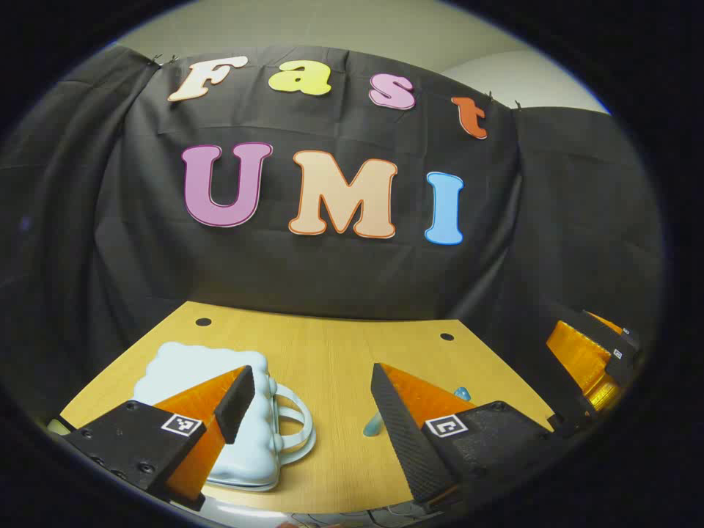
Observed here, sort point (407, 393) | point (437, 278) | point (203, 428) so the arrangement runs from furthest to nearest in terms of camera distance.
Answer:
point (437, 278) > point (407, 393) > point (203, 428)

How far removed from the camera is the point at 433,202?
714 mm

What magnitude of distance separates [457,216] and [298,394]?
758 millimetres

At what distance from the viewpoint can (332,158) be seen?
61.3 cm

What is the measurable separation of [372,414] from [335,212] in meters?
0.582

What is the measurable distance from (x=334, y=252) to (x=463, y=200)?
49.4 centimetres

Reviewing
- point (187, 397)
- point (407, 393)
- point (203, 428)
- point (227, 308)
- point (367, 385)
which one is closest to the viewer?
point (203, 428)

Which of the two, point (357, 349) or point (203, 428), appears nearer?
point (203, 428)

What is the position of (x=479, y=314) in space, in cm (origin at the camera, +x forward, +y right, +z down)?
(77.4, 48.9, 20.7)

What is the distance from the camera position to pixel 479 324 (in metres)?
0.768

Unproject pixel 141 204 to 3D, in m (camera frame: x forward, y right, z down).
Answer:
(0.510, -0.669, -0.232)

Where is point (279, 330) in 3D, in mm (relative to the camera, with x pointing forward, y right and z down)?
(622, -205, 217)

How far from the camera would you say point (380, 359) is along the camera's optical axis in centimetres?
55.5

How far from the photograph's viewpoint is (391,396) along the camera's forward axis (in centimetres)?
10.9

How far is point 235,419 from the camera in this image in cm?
8.6

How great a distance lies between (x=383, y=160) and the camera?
0.646 meters

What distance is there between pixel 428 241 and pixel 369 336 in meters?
0.389

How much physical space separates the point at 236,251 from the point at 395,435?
2.221ft

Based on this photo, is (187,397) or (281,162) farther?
(281,162)

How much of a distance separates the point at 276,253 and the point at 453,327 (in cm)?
67.7

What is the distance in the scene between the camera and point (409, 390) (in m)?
0.107

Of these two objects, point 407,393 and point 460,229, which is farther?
point 460,229

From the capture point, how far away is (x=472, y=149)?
69.3 centimetres
